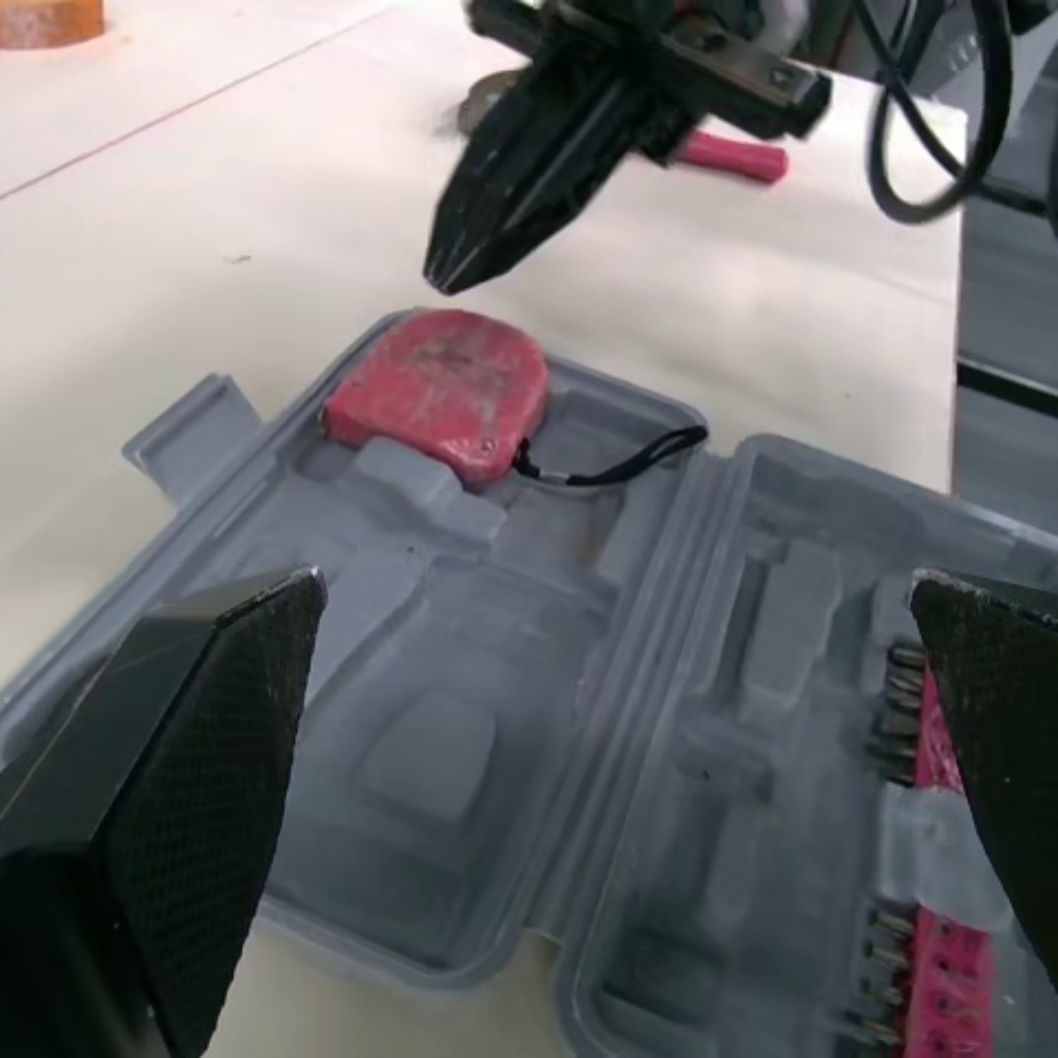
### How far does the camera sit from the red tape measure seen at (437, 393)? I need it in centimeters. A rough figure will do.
27

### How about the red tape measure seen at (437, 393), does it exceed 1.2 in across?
Yes.

